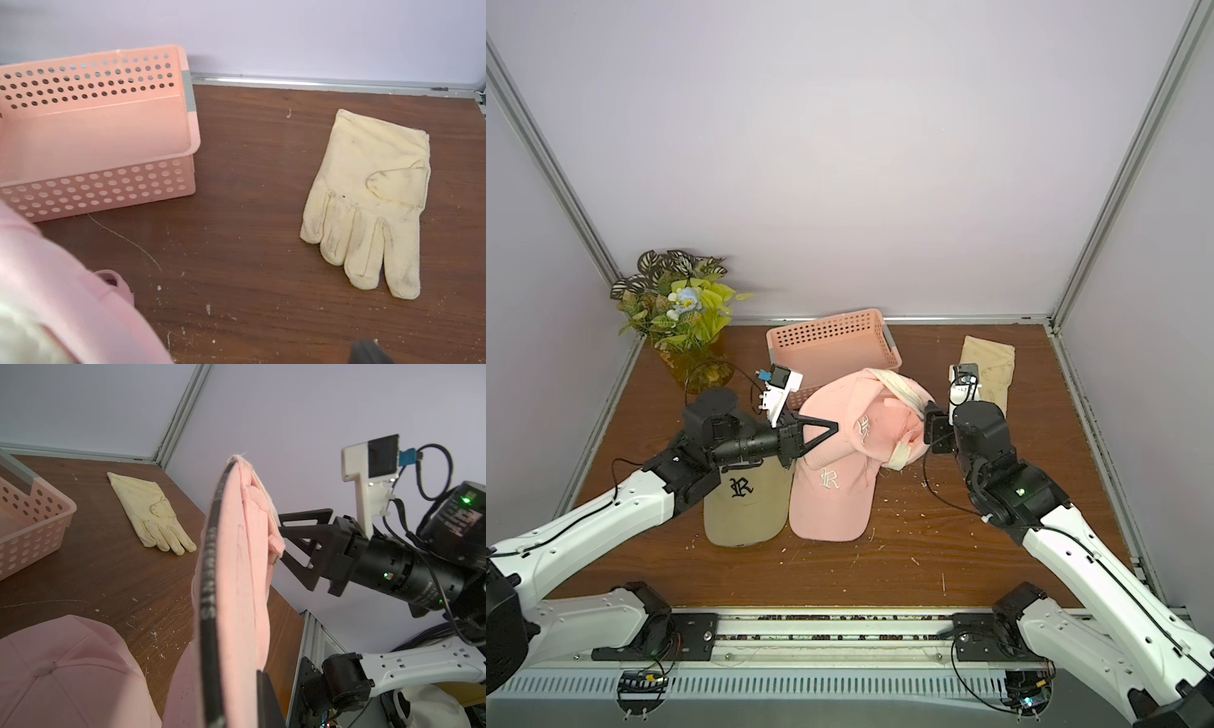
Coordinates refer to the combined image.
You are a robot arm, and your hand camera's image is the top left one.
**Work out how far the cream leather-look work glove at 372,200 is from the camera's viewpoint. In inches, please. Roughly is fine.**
17 inches.

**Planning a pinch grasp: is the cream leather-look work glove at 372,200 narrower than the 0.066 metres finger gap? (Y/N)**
N.

